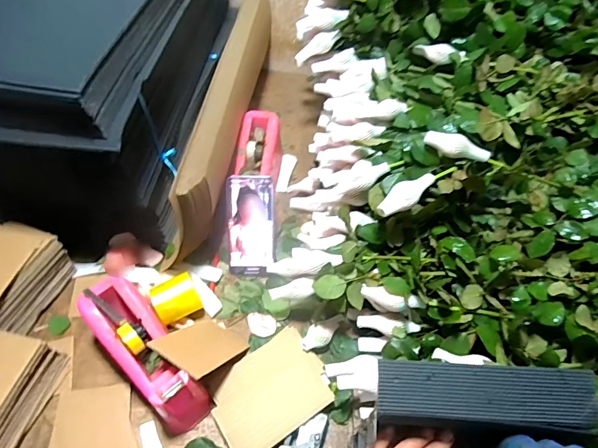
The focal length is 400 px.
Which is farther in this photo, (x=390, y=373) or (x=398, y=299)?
(x=398, y=299)

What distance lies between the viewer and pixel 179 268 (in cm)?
64.9

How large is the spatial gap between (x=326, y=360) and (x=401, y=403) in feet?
0.69

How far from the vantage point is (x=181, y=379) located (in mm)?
465

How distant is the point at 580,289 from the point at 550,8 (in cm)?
46.3

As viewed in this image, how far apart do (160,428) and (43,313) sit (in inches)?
10.04

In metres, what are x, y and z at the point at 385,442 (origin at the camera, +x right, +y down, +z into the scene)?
(0.088, 0.224, 0.407)

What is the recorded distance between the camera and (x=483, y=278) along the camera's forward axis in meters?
0.52

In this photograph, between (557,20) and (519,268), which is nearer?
(519,268)

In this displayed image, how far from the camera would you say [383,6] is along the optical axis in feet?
2.09

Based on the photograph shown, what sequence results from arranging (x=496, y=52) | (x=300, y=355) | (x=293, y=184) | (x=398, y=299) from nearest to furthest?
(x=398, y=299)
(x=300, y=355)
(x=496, y=52)
(x=293, y=184)

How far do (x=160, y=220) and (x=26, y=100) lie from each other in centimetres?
25.9

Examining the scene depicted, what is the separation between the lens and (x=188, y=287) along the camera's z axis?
586mm

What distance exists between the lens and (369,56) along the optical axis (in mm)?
706

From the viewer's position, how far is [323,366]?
0.55 m

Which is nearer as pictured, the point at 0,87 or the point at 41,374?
the point at 0,87

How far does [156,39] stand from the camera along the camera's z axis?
20.91 inches

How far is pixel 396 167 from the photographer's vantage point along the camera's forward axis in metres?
0.57

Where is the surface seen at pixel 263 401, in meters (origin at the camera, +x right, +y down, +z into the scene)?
(-0.047, 0.234, 0.526)

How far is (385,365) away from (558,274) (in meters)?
0.30

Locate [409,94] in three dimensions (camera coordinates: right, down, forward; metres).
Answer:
(0.176, -0.206, 0.634)

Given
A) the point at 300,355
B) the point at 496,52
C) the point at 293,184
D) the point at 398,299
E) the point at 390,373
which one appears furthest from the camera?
the point at 293,184

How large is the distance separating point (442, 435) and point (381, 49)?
1.960ft
